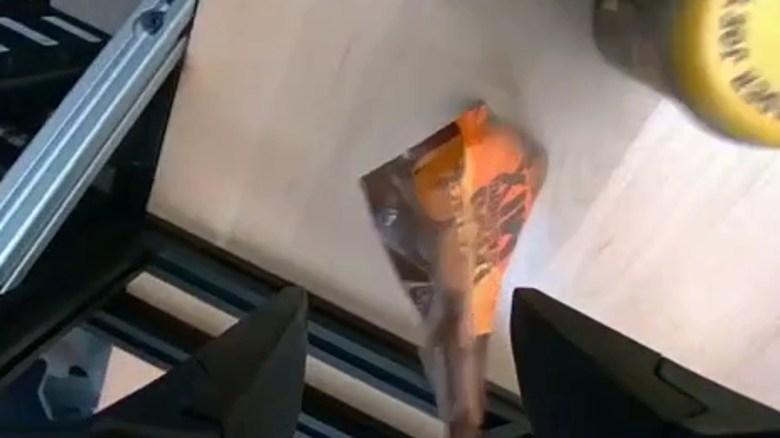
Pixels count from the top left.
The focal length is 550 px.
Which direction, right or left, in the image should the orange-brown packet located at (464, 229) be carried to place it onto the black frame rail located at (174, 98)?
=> left
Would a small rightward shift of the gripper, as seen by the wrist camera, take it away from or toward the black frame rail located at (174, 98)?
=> away from
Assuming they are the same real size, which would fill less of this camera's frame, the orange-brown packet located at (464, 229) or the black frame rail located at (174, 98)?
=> the black frame rail
